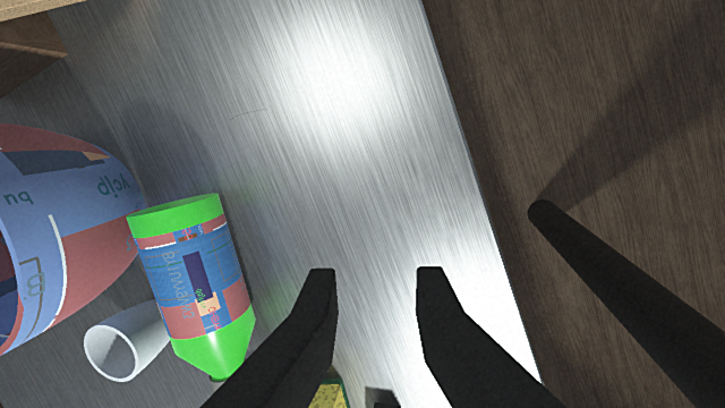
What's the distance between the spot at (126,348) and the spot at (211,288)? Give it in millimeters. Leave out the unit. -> 140
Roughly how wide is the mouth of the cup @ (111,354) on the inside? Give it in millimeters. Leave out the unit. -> 45
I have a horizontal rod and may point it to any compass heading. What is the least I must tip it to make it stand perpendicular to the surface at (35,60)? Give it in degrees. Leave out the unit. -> 0
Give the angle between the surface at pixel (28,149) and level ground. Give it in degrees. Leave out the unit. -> 86
